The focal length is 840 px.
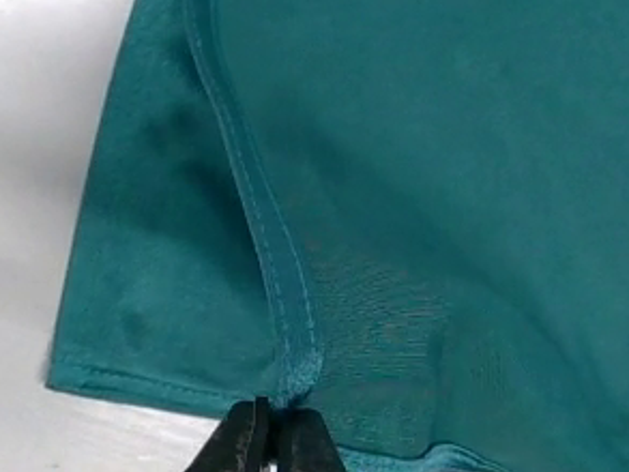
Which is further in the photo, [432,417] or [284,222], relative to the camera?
[432,417]

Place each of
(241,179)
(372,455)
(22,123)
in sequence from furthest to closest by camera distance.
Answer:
(372,455)
(241,179)
(22,123)

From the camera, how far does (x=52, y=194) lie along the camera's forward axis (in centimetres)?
19.9

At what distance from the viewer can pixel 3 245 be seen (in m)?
0.197

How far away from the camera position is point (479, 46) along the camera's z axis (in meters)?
0.232

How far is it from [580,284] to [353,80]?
0.320 feet

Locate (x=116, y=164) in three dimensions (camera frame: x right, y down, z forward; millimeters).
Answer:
(-47, -17, 203)

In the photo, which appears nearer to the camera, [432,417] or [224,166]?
[224,166]

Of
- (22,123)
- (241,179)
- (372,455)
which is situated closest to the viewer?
(22,123)

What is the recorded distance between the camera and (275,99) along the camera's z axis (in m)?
0.219

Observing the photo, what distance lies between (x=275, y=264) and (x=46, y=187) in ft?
0.198

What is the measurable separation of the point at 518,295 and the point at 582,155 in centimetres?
4.5

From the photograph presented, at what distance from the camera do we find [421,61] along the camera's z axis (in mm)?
228

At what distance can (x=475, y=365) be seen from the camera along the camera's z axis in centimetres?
25.3

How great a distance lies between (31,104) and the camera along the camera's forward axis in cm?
19.3

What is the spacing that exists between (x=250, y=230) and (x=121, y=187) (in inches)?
1.37

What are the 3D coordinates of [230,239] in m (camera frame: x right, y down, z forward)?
(-0.022, 0.001, 0.219)

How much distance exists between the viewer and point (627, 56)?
0.803ft

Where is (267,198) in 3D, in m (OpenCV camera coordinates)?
(-0.012, -0.009, 0.220)

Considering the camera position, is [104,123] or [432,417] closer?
[104,123]

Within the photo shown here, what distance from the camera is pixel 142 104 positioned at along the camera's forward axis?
203 millimetres

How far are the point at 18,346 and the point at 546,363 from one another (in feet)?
0.517

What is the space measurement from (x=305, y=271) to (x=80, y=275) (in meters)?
0.060
